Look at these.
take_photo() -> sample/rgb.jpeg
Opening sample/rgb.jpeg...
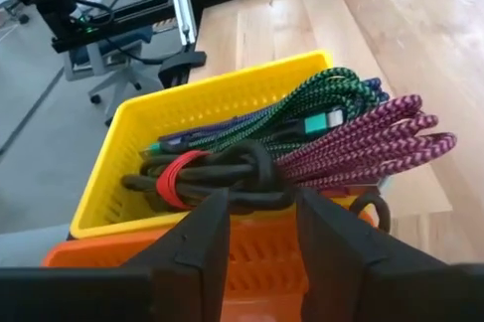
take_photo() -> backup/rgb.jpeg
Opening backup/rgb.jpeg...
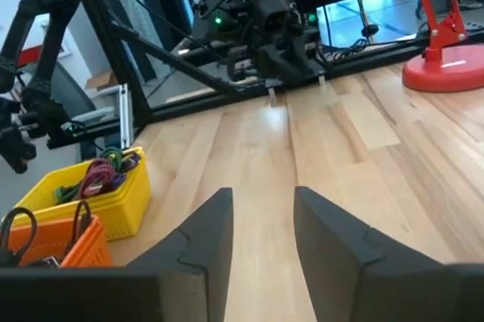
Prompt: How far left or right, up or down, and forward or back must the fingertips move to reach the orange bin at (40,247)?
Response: left 0.220 meters, down 0.168 meters, forward 0.185 meters

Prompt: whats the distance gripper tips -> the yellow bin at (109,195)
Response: 0.284 meters

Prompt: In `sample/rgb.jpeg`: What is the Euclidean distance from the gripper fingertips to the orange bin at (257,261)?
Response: 0.052 meters

